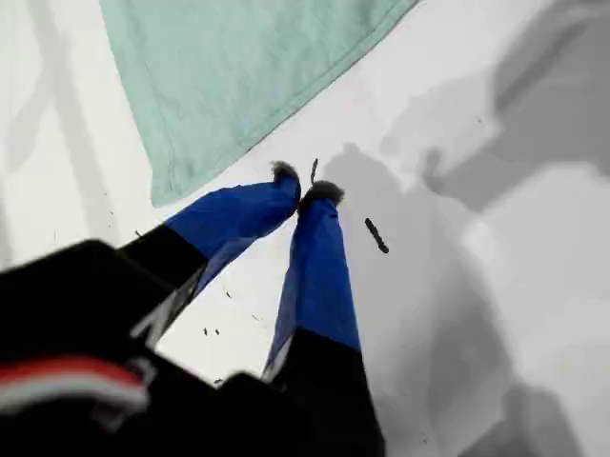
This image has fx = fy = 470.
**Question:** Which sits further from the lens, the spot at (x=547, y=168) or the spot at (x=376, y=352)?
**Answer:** The spot at (x=376, y=352) is farther.

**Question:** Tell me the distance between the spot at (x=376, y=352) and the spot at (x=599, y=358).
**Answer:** 0.072m

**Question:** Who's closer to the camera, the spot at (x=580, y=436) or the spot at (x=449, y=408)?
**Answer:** The spot at (x=580, y=436) is in front.

